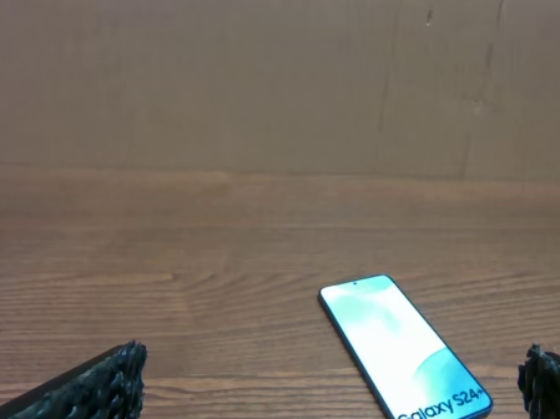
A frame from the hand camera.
The TCP must translate sideways to align with the phone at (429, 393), by 0.06m right.
In camera coordinates, the phone has a depth of 0.28m.
As shown by the wrist cam, the gripper reaches the phone in aim by moving down.
